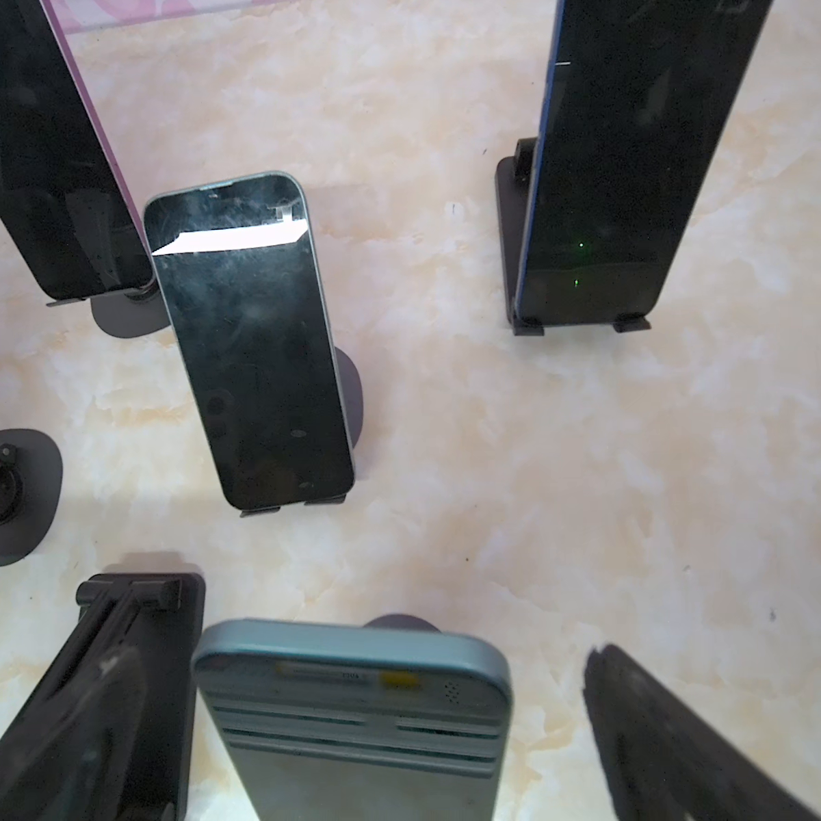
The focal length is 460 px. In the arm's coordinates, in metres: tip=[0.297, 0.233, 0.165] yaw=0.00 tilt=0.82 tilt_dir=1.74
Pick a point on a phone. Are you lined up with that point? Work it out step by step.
Phone: at (351, 718)
Spot straight below the gripper: (354, 674)
Gap right in the picture ≈ -0.004 m
Gap up in the picture ≈ -0.011 m
Picture right, in the arm's axes = (cos(yaw), sin(yaw)) = (cos(0.00), sin(0.00)) = (1.000, 0.000)
Picture up, in the arm's axes = (-sin(yaw), cos(yaw)) = (0.000, 1.000)
Move = gap right × picture right + gap up × picture up = -0.004 × (1.000, 0.000) + (-0.011) × (0.000, 1.000) = (-0.004, -0.011) m
New position = tip + move = (0.297, 0.233) + (-0.004, -0.011) = (0.293, 0.222) m
Distance to move = √((-0.004)² + (-0.011)²) = 0.012 m
Lined up (within 0.02 m)? 0.012 < 0.02, so yes
